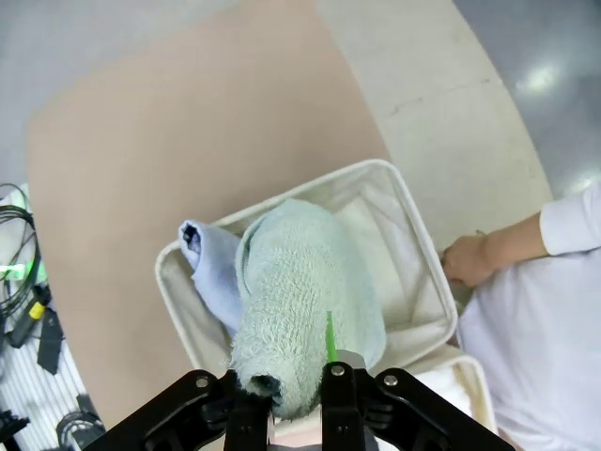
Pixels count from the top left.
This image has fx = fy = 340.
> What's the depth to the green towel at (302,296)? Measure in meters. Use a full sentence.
The green towel at (302,296) sits 0.119 meters from the camera.
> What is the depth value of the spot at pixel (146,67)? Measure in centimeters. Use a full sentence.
In camera coordinates, the spot at pixel (146,67) has a depth of 49.4 centimeters.
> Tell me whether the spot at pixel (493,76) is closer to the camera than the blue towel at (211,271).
No
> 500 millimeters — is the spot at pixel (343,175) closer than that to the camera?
Yes
